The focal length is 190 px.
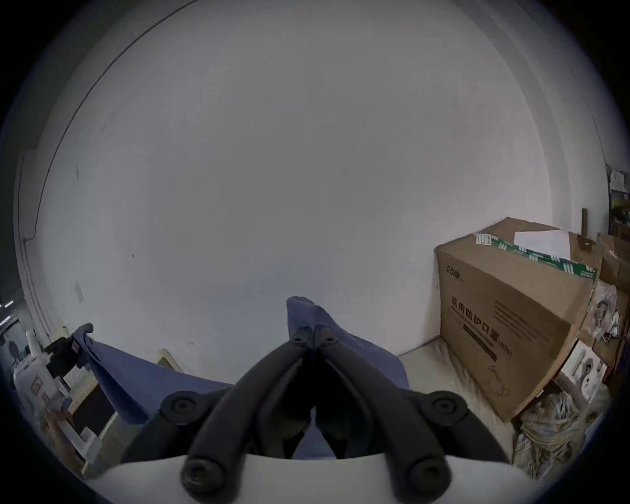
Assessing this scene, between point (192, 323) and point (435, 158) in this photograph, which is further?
point (192, 323)

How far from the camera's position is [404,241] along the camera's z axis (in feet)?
2.199

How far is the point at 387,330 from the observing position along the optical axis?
2.514ft

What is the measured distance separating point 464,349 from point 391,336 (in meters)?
0.351

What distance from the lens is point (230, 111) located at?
530 mm

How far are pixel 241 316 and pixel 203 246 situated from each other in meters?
0.328

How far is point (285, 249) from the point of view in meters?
0.665

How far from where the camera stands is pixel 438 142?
0.563m

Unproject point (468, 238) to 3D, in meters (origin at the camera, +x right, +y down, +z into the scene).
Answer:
(0.677, -0.060, 0.649)

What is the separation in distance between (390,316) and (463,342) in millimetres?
359

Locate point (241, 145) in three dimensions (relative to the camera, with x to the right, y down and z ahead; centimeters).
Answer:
(-25.9, -37.7, 56.7)

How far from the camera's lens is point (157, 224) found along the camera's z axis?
62.3cm

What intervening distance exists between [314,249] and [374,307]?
35.2cm

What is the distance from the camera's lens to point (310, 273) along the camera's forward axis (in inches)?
27.16

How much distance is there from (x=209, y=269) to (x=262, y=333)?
353 mm

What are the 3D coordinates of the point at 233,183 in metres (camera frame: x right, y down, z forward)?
(-0.291, -0.244, 0.601)

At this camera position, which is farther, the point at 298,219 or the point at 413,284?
the point at 413,284

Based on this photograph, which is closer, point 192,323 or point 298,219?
point 298,219

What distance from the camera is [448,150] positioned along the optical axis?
570mm

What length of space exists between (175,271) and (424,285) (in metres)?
1.088

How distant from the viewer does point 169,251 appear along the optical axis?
0.653 metres
